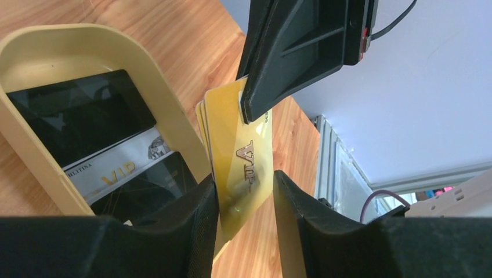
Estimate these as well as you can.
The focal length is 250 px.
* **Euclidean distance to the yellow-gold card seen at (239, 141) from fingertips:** 29 mm
